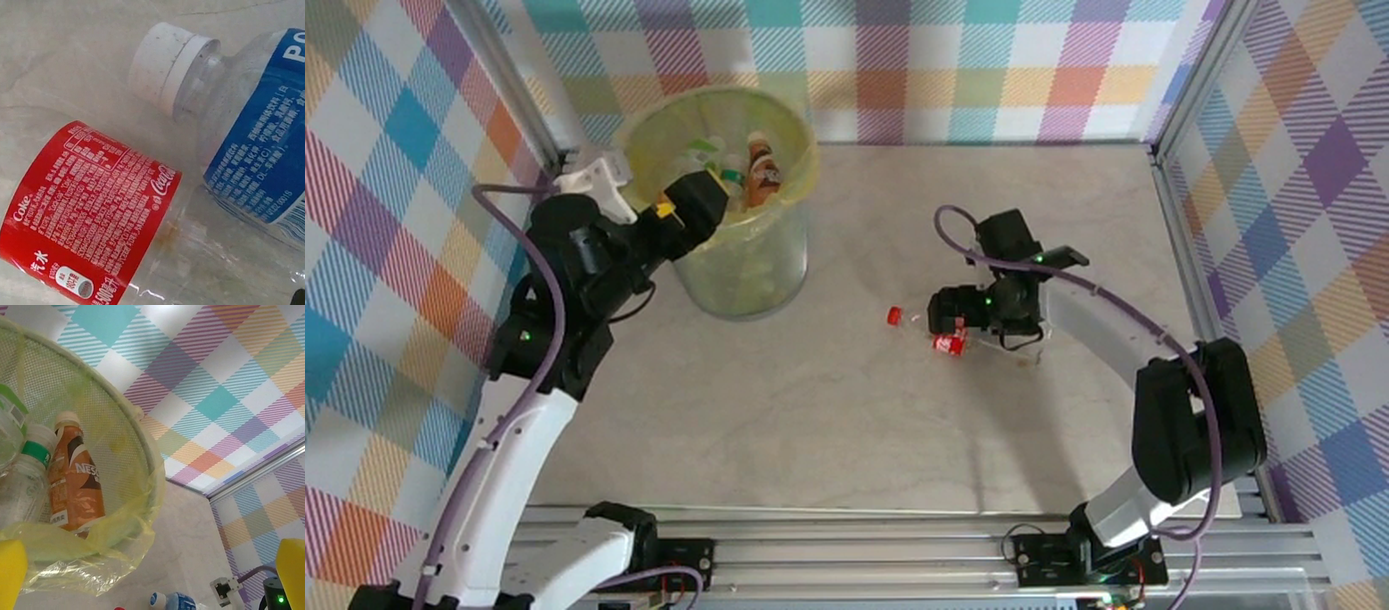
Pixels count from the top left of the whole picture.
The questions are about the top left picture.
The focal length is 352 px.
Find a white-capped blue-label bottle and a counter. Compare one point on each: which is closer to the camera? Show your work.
White-capped blue-label bottle: pixel (293, 149), depth ~ 9.4 cm
Counter: pixel (6, 42), depth ~ 17.0 cm
Depths: 9.4 < 17.0
Closer to the camera: white-capped blue-label bottle
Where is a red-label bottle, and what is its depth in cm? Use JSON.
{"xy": [86, 221], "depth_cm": 10.9}
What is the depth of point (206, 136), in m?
0.114
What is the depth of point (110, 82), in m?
0.161
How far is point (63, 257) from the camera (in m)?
0.112
